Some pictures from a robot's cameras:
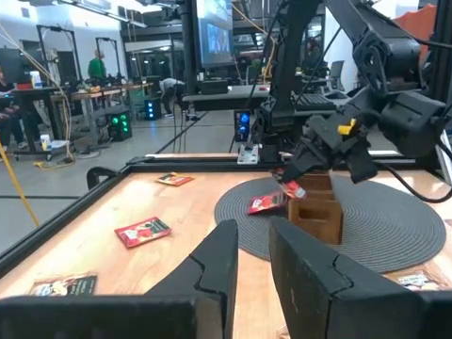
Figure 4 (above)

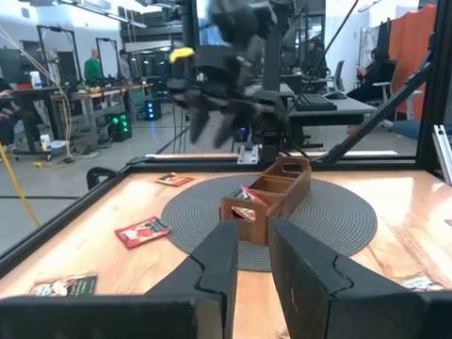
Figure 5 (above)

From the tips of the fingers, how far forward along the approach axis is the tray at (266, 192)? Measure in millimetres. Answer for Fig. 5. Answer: About 388mm.
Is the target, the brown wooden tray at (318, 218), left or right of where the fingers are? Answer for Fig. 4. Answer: Right.
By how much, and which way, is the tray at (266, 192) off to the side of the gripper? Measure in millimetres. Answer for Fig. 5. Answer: 66mm to the right.
